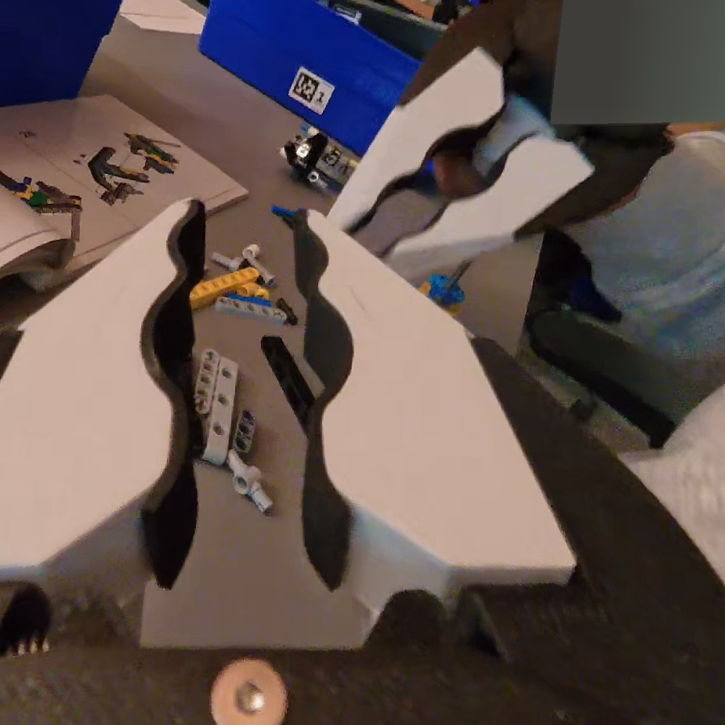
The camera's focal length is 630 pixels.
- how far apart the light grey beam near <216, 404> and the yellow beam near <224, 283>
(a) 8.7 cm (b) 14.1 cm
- a
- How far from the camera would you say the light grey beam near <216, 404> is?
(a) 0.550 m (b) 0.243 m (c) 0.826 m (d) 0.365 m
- b
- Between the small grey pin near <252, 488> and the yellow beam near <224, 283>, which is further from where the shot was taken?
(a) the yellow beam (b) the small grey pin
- a
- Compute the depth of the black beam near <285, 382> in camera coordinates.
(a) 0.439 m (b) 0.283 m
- b
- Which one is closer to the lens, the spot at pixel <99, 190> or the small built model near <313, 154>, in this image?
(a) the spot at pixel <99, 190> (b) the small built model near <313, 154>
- a
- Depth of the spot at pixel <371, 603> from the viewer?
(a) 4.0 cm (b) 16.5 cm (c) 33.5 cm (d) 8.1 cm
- d
